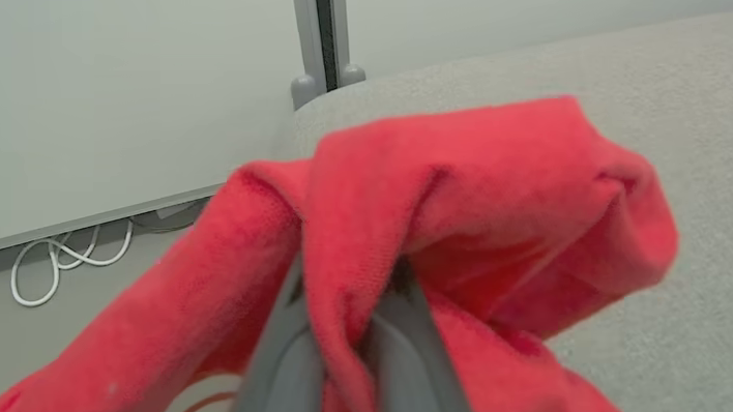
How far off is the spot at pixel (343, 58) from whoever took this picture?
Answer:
77.3 centimetres
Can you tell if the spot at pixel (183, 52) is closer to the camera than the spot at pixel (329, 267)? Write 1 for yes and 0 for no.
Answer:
0
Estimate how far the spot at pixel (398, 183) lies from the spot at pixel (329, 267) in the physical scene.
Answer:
1.6 centimetres
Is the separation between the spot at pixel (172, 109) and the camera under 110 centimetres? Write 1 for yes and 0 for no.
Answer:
1
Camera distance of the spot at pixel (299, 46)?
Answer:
74.0 centimetres
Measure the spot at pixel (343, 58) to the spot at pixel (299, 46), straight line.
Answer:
7.1 centimetres
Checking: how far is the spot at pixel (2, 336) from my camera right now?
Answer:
72.7 centimetres
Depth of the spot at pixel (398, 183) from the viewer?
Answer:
7.7 centimetres
